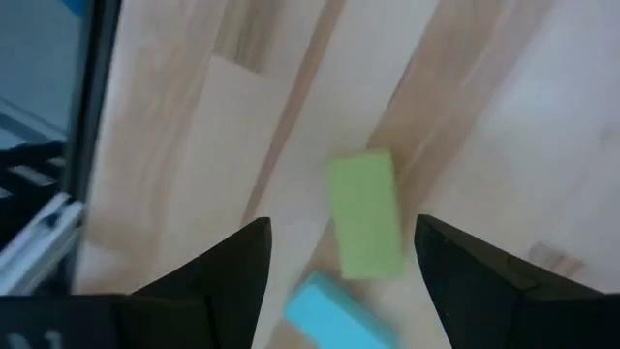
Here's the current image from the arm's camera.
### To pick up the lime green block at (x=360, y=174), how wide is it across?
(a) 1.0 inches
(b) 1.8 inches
a

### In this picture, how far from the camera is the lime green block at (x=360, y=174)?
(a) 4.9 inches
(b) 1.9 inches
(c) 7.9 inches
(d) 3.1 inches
a

